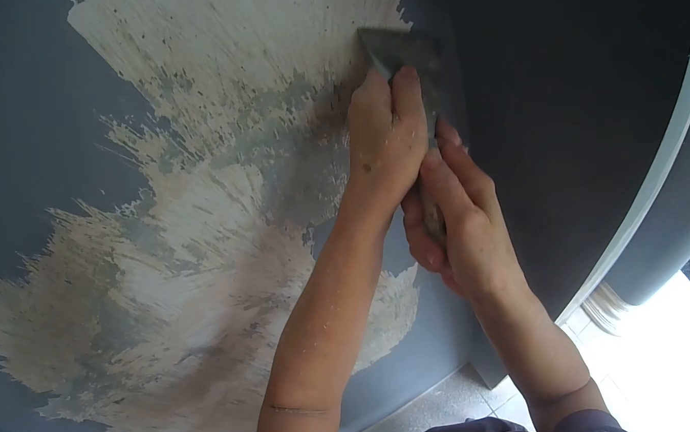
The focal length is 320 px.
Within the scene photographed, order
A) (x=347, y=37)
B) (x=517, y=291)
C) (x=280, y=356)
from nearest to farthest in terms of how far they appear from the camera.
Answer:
(x=517, y=291), (x=347, y=37), (x=280, y=356)

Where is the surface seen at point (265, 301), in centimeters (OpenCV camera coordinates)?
(-9.4, 9.9, 35.1)

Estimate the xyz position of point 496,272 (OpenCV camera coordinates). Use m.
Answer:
(0.094, 0.034, 0.177)

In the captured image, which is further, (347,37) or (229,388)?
(229,388)

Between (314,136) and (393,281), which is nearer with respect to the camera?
(314,136)

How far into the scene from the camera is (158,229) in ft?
0.76

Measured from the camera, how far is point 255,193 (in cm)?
26.0

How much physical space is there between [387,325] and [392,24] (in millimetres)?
498

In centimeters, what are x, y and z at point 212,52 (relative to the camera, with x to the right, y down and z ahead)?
(-8.7, -10.9, 17.4)

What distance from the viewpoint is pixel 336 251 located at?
0.721 feet

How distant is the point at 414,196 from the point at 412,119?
0.05 metres

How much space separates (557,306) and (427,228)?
1.58 m

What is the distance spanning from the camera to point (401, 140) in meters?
0.19

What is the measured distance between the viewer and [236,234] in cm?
27.5

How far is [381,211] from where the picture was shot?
207mm

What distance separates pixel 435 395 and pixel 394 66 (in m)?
1.60

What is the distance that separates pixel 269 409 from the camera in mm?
249

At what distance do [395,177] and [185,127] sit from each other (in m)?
0.15

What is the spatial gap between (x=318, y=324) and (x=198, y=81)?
0.648 ft

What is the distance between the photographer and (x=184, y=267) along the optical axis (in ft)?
0.88

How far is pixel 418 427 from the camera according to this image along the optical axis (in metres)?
1.31

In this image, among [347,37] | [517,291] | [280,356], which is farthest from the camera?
[280,356]
